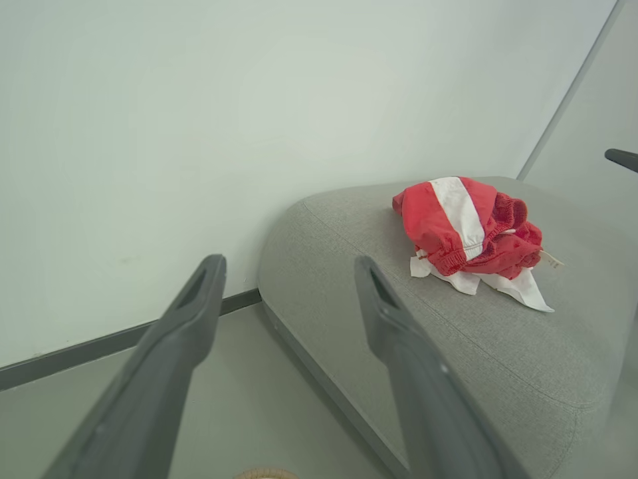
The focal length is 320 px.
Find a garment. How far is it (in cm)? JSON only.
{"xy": [476, 238], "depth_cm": 35.2}
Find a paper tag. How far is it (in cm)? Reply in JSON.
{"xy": [555, 265], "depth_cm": 53.4}
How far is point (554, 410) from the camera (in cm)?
34.1
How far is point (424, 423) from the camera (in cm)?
7.4
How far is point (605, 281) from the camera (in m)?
0.553
